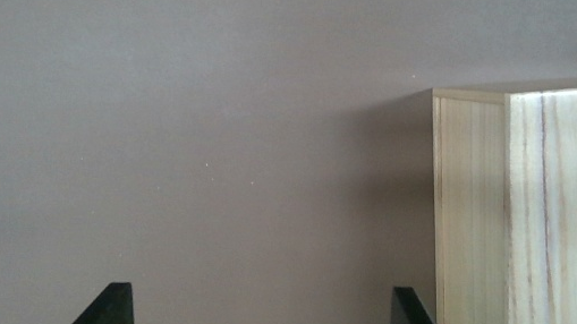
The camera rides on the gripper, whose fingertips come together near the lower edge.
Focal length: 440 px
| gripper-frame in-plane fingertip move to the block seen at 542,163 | right by 230 mm / up by 28 mm |
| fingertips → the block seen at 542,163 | 320 mm |
